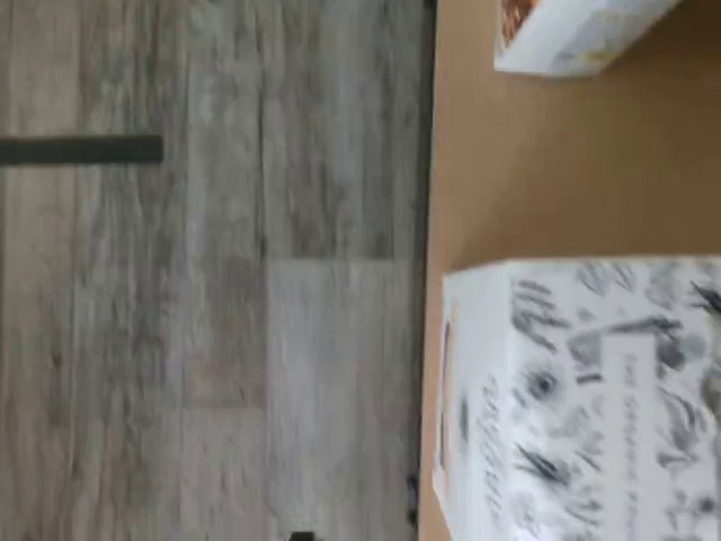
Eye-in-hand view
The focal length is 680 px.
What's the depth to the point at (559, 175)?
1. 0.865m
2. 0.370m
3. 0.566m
2
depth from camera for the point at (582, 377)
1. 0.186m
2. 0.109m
1
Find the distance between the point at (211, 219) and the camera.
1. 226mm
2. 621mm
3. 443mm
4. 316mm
3
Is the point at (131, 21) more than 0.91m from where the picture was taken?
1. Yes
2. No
2
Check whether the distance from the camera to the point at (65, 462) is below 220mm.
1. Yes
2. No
2
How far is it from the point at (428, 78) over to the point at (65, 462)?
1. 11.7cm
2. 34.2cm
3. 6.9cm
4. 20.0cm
2
